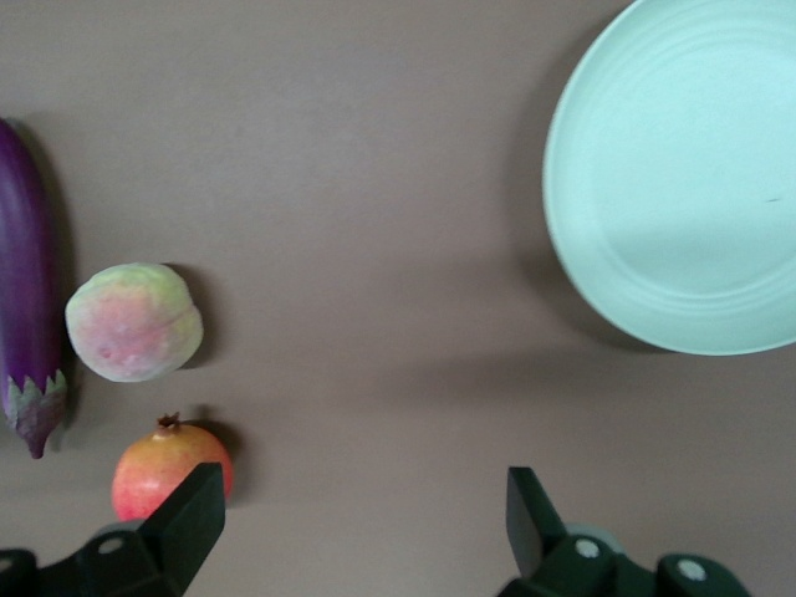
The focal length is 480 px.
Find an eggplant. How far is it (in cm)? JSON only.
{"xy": [29, 275], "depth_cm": 32.0}
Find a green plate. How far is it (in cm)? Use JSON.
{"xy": [695, 187], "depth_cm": 30.1}
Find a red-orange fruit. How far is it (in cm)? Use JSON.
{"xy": [149, 470], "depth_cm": 31.2}
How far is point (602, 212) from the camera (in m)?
0.307
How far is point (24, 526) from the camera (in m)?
0.406
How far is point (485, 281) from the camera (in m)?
0.329
